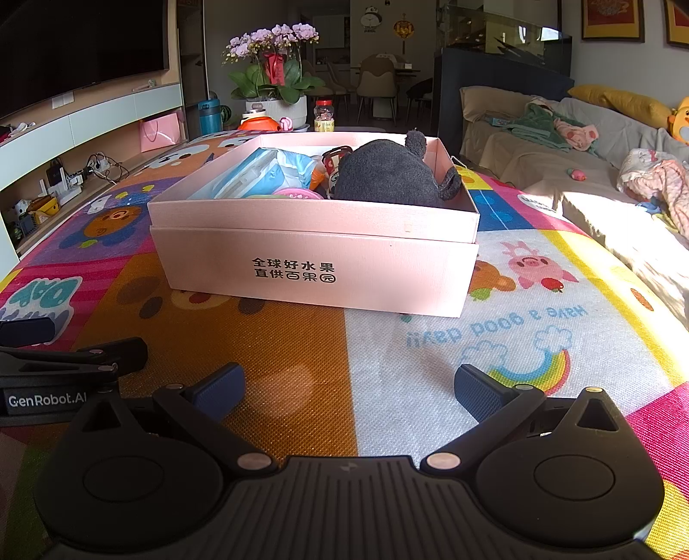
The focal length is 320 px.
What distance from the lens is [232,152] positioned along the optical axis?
26.3cm

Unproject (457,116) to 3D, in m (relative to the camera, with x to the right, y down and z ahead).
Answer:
(0.706, -1.140, 1.790)

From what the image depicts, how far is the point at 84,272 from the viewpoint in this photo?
22.9 cm

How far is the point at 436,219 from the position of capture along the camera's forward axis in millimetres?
149

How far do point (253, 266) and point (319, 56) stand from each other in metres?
5.903

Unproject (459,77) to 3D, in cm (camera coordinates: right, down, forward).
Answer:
(70.1, -136.3, 163.9)

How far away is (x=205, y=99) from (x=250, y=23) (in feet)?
5.289

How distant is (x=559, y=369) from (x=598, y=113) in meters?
1.792

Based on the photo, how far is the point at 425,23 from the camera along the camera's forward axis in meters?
3.700

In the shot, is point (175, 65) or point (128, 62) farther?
point (175, 65)

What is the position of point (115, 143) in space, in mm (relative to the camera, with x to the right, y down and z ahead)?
(-1650, -1035, 1632)

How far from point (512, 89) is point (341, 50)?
415.1cm

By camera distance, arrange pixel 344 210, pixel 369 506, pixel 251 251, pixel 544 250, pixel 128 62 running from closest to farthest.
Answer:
pixel 369 506, pixel 344 210, pixel 251 251, pixel 544 250, pixel 128 62

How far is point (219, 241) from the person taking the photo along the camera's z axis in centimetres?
17.4

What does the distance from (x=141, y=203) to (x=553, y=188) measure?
3.182 ft

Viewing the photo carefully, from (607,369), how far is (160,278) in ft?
1.019

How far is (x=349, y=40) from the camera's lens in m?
4.211

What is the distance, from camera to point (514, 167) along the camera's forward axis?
3.339 ft

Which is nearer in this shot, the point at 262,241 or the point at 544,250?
the point at 262,241

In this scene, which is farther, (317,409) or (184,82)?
(184,82)

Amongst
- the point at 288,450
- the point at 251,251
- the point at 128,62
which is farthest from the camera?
the point at 128,62

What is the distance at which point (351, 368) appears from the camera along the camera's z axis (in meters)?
0.158

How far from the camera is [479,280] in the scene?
209 millimetres
